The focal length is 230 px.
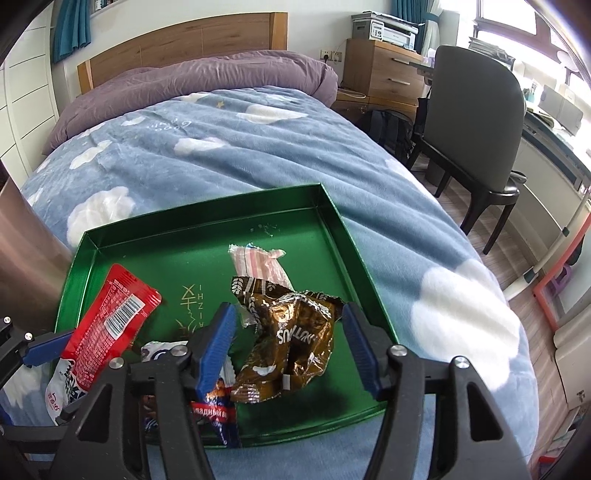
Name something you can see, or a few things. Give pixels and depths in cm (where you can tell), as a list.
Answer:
- crumpled brown snack bag (291, 343): 13.1 cm
- pink striped wrapper (258, 262): 17.9 cm
- green tray (166, 258): 21.2 cm
- blue-white wafer packet (218, 410): 9.7 cm
- dark chair (476, 122)

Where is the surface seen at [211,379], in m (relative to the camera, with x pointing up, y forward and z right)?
(-0.052, 0.074, -0.030)

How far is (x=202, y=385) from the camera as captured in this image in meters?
0.06

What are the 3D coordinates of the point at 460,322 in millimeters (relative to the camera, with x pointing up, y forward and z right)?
(-70, 159, 161)

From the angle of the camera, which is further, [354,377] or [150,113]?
[150,113]

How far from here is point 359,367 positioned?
0.08 m

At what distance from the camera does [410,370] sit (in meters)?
0.06

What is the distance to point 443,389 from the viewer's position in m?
0.06

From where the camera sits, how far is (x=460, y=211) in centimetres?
109.2

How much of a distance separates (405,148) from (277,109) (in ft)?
3.19

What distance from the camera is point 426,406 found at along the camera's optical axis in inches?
4.64

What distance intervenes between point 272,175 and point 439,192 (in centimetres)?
128.0

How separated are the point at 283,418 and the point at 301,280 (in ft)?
0.38

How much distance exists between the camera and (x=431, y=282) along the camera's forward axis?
0.19m

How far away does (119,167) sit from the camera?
339mm

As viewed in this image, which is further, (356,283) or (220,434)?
(356,283)

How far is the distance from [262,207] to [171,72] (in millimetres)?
1076

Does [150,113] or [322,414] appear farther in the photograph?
[150,113]
